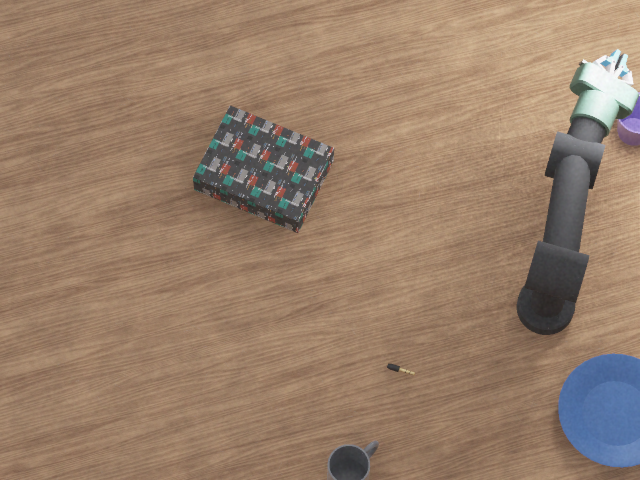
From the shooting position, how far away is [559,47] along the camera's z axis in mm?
4071

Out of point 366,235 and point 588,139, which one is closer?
point 588,139

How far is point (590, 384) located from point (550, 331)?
4.66 inches

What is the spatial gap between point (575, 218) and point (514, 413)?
1.522 feet

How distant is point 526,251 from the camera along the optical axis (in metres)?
3.911

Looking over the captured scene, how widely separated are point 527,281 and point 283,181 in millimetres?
660

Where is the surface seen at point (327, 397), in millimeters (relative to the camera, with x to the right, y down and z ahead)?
(13, 281, 3802)

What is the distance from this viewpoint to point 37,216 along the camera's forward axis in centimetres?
393.0

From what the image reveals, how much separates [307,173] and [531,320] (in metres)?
0.489

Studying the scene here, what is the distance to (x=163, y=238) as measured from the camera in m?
3.915

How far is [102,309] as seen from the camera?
3861 millimetres

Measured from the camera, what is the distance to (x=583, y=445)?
375.4 centimetres

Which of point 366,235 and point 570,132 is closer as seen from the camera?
point 570,132

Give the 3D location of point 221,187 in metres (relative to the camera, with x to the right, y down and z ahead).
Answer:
(-0.180, -0.096, 3.891)

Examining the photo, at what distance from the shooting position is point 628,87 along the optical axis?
3703 mm

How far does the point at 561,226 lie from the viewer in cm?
346.4

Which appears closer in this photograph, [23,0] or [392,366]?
[392,366]
